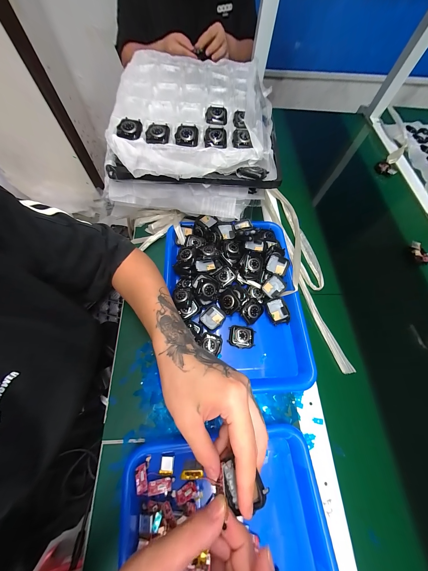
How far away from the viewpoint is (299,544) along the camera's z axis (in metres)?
0.254

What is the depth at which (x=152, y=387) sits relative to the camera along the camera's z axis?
1.064 feet

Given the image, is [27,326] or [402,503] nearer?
[27,326]

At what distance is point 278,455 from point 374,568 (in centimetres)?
18.3

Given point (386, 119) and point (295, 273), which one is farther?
point (386, 119)

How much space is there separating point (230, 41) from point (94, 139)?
93.6 centimetres

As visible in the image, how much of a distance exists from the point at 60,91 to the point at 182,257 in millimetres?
1374

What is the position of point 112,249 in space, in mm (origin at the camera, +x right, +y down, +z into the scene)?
(-152, -54, 296)

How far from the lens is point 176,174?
33.7cm

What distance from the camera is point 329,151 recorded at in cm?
80.8

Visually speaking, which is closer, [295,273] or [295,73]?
[295,273]

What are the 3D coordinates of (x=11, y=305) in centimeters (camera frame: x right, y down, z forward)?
(-21.9, 2.2, 21.5)

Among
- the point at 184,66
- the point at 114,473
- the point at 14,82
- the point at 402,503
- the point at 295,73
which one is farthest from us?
the point at 295,73

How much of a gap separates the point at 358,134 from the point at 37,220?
989mm

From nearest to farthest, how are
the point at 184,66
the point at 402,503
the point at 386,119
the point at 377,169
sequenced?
the point at 402,503 → the point at 184,66 → the point at 377,169 → the point at 386,119

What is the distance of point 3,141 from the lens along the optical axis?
32.96 inches

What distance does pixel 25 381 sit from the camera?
23.3 centimetres

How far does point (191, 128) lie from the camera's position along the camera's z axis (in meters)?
0.347

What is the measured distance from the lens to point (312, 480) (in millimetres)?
263

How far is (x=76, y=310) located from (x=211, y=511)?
28.6 centimetres

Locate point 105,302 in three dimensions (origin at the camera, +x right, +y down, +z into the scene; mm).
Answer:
(-475, 76, 868)

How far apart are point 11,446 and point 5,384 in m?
0.066

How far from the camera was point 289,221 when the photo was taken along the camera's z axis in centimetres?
48.1
